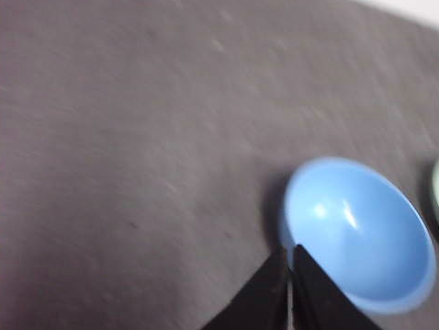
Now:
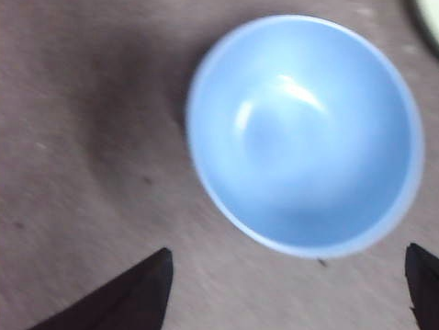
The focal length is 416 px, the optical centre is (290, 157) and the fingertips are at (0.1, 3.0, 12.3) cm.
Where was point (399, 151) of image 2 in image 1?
[417, 270]
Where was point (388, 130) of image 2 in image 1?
[410, 256]
